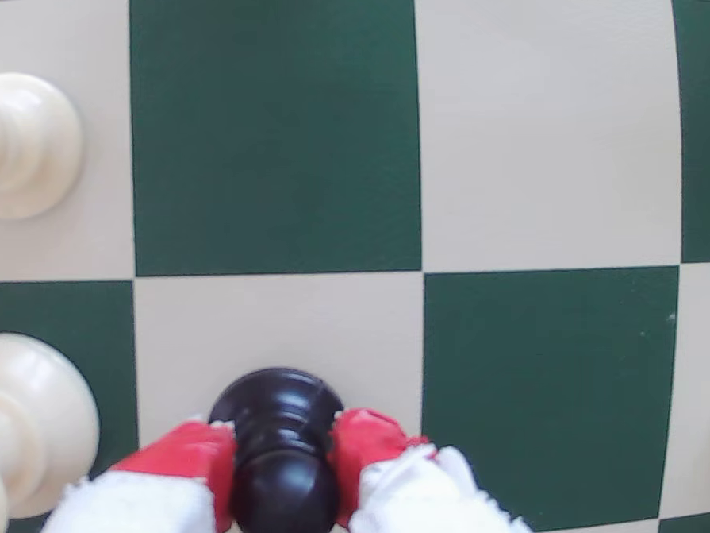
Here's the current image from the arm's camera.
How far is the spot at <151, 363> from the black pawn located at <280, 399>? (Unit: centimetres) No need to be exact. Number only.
2
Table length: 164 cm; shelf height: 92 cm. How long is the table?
The table is 164 cm long.
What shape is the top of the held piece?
The top of the held piece is round, like a ball.
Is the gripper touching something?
Yes, its two red-tipped fingers are holding a dark piece.
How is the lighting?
The scene is brightly lit, with the pale areas looking washed out.
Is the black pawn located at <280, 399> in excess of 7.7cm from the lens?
yes
